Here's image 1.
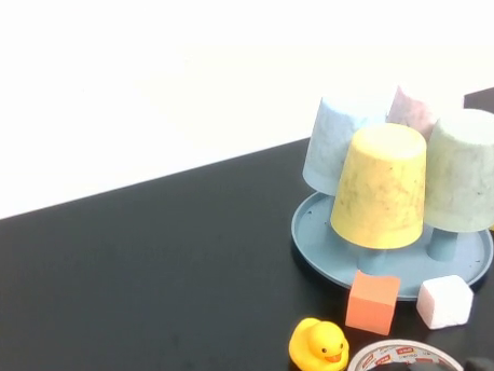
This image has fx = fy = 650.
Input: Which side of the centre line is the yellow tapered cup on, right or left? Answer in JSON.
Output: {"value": "right"}
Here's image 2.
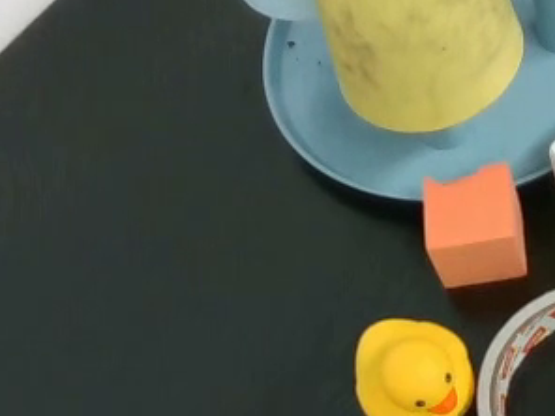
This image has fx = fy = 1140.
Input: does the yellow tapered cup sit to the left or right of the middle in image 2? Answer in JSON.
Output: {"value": "right"}
